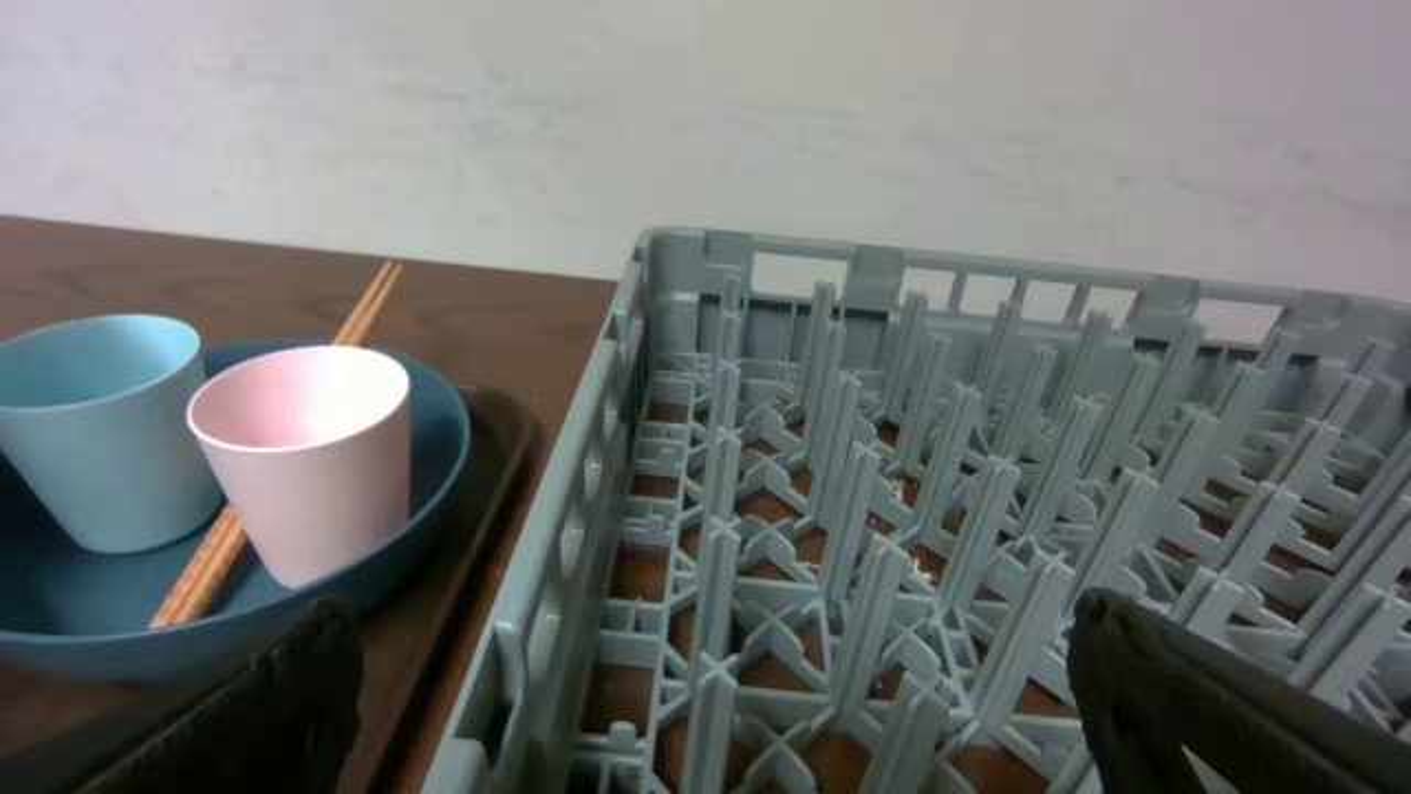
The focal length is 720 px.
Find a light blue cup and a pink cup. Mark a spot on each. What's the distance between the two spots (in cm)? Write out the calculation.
Light blue cup: at (100, 373), depth ≈ 30.3 cm
Pink cup: at (300, 417), depth ≈ 30.4 cm
Difference across the image ≈ 8.9 cm
Depth difference = 30.4 − 30.3 = 0.1 cm
Distance = √(difference across the image² + depth difference²) = √(8.9² + 0.1²) = 8.9 cm
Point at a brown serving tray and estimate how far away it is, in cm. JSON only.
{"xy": [51, 704], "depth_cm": 25.1}
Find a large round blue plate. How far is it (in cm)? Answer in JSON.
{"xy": [80, 596], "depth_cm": 28.6}
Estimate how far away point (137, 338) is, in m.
0.303
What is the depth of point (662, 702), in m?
0.260
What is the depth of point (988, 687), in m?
0.257
